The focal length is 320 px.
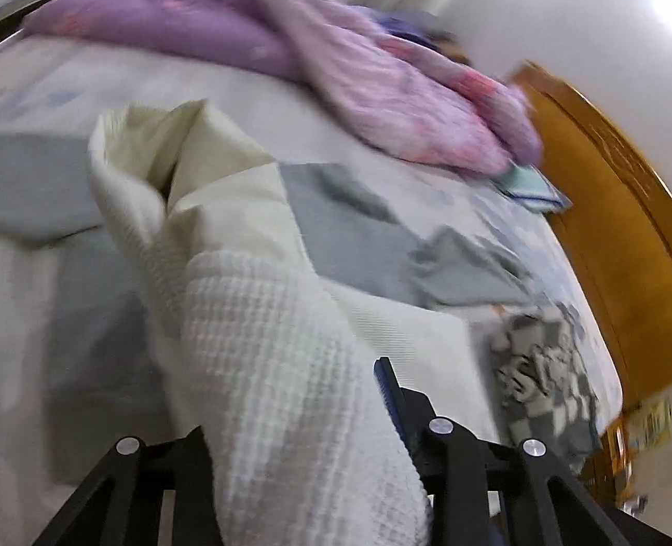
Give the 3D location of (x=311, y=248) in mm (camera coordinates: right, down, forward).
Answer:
(-28, -29, 371)

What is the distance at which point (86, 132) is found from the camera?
30.4 centimetres

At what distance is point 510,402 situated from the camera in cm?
39.1

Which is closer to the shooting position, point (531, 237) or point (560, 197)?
point (531, 237)

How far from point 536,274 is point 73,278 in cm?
95.8

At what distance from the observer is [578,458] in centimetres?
33.8

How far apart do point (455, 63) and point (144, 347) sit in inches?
40.85

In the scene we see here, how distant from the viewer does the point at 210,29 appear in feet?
1.665

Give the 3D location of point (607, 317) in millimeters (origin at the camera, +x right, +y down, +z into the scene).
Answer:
(960, 146, 806)

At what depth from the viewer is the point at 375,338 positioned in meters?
0.283

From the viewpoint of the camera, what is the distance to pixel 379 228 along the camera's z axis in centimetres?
46.4

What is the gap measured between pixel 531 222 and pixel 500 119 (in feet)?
1.275

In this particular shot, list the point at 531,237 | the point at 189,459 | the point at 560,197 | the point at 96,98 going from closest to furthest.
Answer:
the point at 189,459 → the point at 96,98 → the point at 531,237 → the point at 560,197

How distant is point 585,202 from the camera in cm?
95.9

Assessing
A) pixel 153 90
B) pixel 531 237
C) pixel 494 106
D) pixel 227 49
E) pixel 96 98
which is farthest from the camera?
pixel 531 237

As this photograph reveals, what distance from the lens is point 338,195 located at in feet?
1.481

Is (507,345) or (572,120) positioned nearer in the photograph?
(507,345)

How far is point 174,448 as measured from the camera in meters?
0.070

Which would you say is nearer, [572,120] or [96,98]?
[96,98]

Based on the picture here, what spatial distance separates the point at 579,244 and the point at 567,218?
12.7 centimetres

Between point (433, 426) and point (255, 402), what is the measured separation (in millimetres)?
50

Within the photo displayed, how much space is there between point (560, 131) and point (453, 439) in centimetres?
159.3

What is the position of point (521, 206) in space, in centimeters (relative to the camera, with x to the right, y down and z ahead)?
(66.7, -24.4, 99.1)
